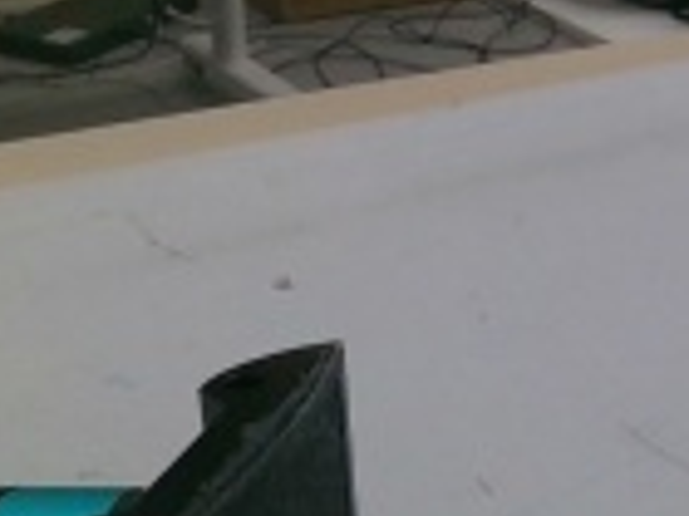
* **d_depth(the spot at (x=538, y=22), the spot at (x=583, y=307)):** 86 in
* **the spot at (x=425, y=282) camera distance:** 13 in
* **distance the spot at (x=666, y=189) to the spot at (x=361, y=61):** 76 in
